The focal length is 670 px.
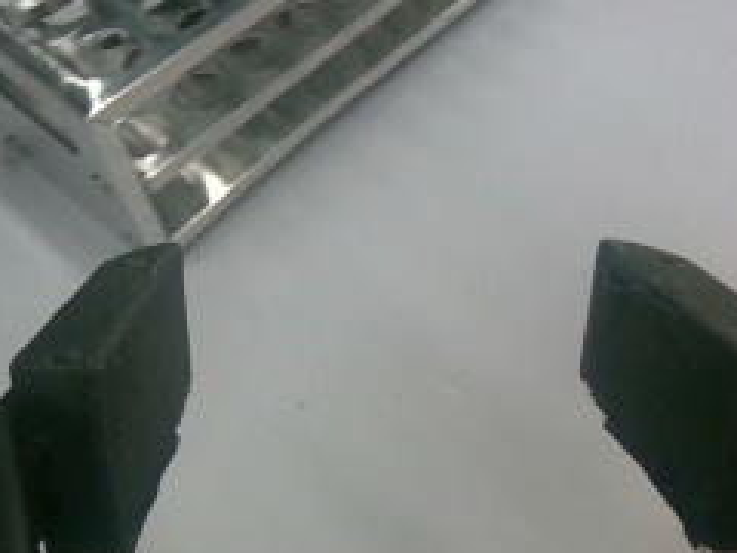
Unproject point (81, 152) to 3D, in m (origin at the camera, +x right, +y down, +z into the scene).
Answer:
(-0.081, -0.035, 0.186)

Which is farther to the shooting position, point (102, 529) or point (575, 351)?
point (575, 351)

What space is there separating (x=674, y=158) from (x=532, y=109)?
0.179 ft

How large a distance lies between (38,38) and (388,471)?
0.153 metres

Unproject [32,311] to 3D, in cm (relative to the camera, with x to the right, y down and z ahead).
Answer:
(-11.1, 1.2, 21.6)

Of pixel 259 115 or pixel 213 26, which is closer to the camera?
pixel 213 26

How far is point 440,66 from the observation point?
0.910ft

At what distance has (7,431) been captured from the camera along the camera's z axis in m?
0.067

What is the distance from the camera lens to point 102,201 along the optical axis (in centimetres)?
21.1

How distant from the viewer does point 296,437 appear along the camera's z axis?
0.632 feet

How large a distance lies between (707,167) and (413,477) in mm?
158

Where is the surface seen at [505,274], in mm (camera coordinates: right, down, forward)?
(45, 0, 223)

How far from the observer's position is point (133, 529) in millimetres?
76

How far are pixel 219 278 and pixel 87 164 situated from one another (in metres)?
0.055

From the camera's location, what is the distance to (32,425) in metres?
0.070

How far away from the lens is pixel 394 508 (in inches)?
7.15

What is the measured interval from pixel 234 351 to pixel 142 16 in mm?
100

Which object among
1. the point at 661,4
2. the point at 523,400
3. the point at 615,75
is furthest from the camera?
the point at 661,4

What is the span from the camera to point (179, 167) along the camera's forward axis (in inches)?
7.81

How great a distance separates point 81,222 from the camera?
23.5 cm

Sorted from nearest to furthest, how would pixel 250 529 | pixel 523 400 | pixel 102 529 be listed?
1. pixel 102 529
2. pixel 250 529
3. pixel 523 400

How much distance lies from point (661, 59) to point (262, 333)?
0.197 meters

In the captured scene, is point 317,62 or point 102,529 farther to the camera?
point 317,62
